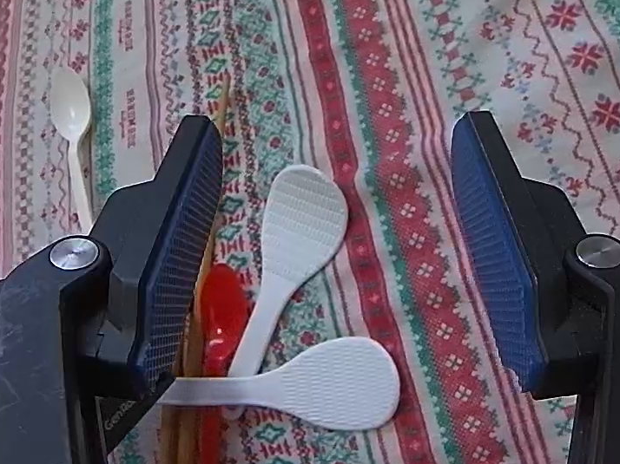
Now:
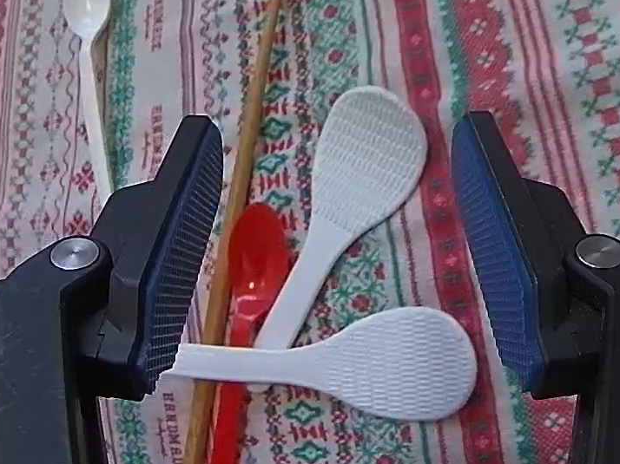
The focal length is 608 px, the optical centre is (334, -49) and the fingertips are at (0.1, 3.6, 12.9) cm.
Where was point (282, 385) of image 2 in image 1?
[252, 408]
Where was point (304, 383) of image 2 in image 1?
[269, 404]
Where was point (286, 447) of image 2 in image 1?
[259, 463]
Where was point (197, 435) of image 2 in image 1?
[186, 461]
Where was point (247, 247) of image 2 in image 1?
[214, 300]
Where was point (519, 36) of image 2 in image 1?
[418, 115]
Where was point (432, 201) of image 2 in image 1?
[356, 252]
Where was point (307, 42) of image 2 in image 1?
[252, 132]
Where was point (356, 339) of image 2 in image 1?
[307, 364]
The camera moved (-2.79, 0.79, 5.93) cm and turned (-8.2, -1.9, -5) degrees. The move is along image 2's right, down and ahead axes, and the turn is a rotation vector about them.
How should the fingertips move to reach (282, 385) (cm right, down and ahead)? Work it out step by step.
Match in image 1: (252, 408)
Lens distortion: too large to triangulate
Estimated depth ≈ 19.3 cm
Right of the camera ≈ -2.0 cm
Down from the camera ≈ 17.0 cm
Offset = (right, down, depth) − fingertips = (-2.0, 17.0, 19.3) − (0.1, 3.6, 12.9) = (-2.1, 13.4, 6.4) cm
Between the fingers? no
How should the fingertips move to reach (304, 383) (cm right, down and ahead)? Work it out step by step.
Match in image 1: (269, 404)
Lens distortion: too large to triangulate
Estimated depth ≈ 18.4 cm
Right of the camera ≈ -1.1 cm
Down from the camera ≈ 16.1 cm
Offset = (right, down, depth) − fingertips = (-1.1, 16.1, 18.4) − (0.1, 3.6, 12.9) = (-1.2, 12.5, 5.5) cm
Between the fingers? no
